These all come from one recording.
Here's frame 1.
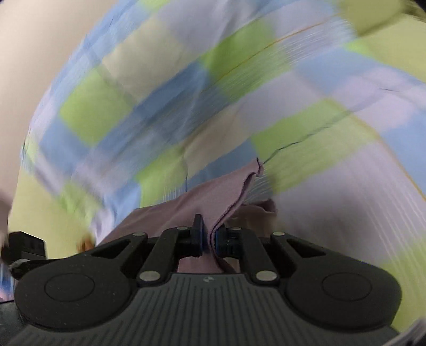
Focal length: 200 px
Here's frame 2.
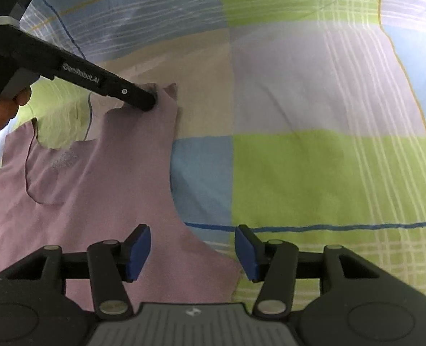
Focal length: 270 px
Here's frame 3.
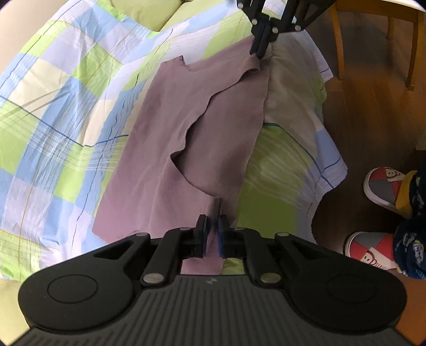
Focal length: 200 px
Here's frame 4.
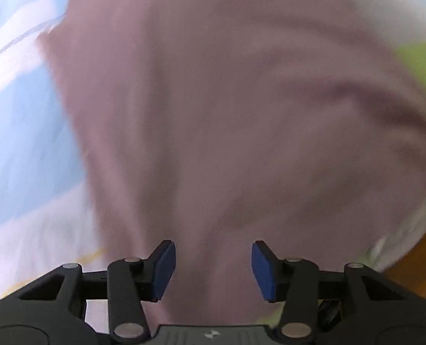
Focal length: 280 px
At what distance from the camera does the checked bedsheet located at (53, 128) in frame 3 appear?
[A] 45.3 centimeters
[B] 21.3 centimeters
A
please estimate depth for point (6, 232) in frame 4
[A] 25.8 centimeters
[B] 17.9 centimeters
B
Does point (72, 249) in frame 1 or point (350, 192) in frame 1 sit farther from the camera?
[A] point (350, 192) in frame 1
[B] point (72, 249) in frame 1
B
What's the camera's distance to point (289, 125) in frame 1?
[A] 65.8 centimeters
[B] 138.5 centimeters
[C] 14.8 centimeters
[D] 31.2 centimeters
D
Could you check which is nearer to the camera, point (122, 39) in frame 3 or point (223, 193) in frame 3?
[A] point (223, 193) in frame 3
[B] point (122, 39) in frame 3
A
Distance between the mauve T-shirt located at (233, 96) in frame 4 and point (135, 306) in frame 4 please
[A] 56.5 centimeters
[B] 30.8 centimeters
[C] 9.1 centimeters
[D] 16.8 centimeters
D
